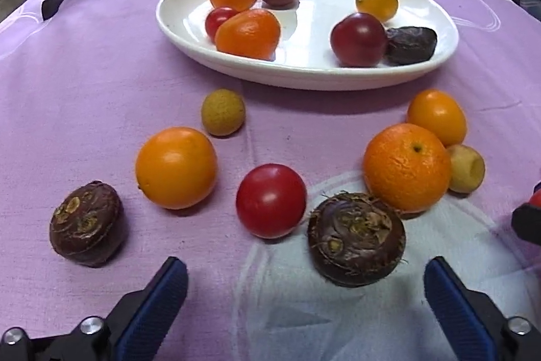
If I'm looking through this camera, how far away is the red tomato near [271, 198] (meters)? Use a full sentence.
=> From where the picture was taken, the red tomato near [271, 198] is about 0.125 meters away.
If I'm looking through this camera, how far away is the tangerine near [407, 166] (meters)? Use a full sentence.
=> From where the picture was taken, the tangerine near [407, 166] is about 0.133 meters away.
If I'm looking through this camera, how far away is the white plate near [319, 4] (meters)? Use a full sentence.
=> From where the picture was taken, the white plate near [319, 4] is about 0.280 meters away.
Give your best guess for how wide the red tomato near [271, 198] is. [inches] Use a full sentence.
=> The span of the red tomato near [271, 198] from edge to edge is 1.2 inches.
